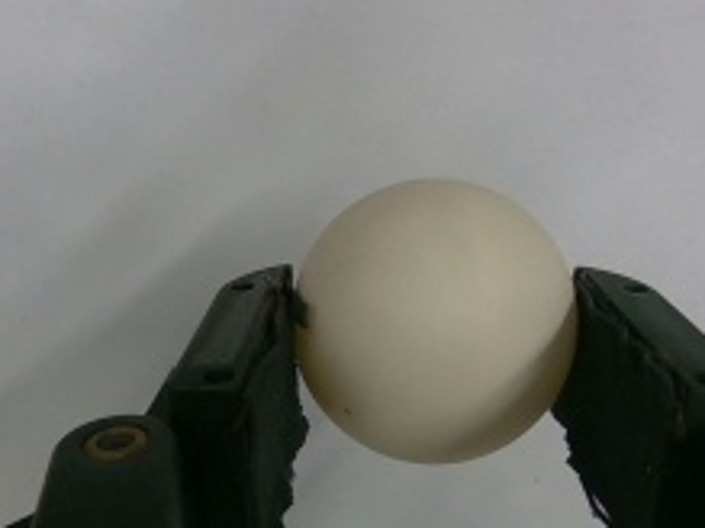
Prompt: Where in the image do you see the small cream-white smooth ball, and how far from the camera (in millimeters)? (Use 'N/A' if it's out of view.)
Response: (436, 317), 78 millimetres

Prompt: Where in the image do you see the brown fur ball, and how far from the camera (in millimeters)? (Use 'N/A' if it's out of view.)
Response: N/A

